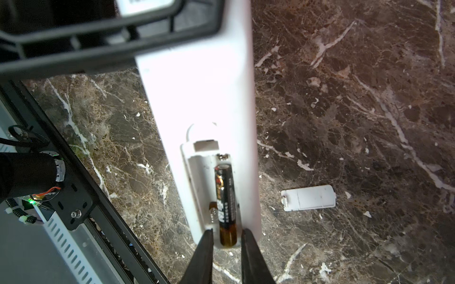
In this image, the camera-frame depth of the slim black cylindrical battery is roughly 3.4 inches.
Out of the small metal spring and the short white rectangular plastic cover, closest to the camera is the small metal spring.
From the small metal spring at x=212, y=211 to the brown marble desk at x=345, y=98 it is 8.2 inches.
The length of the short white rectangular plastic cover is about 2.5 inches.
